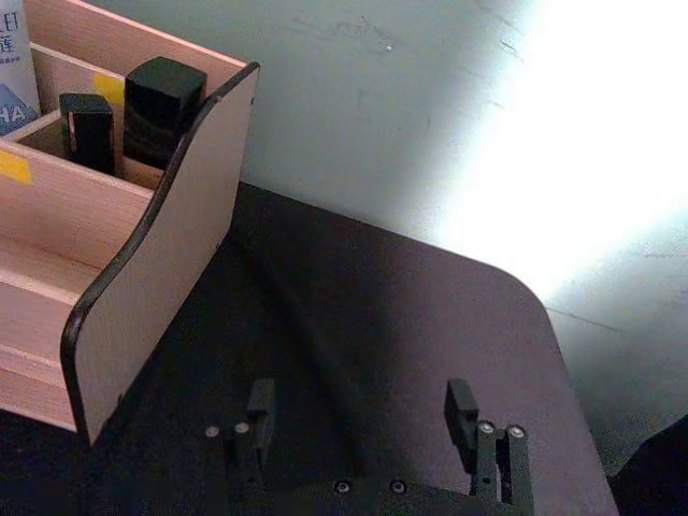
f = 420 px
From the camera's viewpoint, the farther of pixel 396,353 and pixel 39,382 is pixel 396,353.
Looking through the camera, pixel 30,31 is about 0.267 m away.
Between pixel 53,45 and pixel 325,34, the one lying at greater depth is pixel 325,34.
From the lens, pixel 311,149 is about 0.392 m away.
